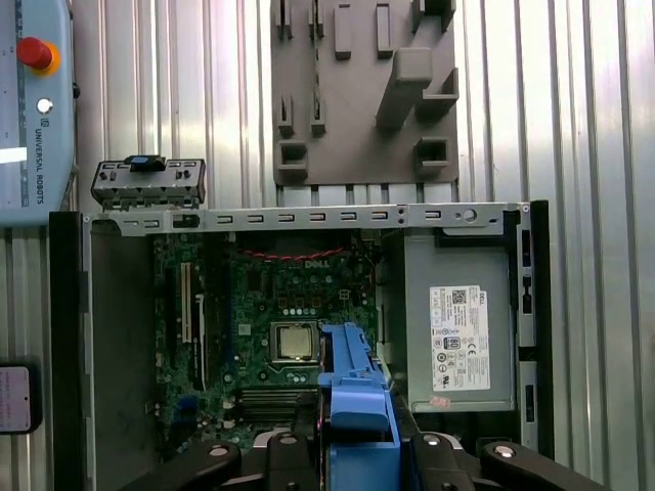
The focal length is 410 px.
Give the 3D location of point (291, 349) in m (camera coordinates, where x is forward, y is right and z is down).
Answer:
(0.436, -0.040, 0.106)

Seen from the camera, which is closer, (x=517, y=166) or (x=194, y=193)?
(x=194, y=193)

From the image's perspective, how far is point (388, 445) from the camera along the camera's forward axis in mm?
119

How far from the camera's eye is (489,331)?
299 millimetres

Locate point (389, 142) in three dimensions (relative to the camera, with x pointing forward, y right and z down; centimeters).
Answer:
(45.3, 6.9, -12.1)

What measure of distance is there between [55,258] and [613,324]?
553 millimetres

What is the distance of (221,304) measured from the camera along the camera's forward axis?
41.2 centimetres

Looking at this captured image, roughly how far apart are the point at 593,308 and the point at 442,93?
297 mm

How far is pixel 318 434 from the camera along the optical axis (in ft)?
0.422

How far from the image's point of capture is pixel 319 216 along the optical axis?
0.940 ft

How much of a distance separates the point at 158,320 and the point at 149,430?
116 millimetres

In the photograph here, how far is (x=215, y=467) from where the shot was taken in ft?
0.314

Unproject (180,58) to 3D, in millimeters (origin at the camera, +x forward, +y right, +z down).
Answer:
(463, -170, -221)

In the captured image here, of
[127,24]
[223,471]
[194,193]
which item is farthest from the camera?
[127,24]

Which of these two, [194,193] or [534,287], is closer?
[534,287]

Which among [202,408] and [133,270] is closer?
[133,270]

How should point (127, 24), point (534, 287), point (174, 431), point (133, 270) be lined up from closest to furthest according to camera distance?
point (534, 287)
point (133, 270)
point (174, 431)
point (127, 24)

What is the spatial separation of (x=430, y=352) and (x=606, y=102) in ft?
1.248

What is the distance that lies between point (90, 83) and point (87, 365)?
341mm

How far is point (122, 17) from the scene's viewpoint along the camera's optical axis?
0.464 metres

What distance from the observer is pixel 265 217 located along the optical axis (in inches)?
11.30

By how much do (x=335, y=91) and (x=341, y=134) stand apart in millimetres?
49

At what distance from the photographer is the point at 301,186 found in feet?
1.503
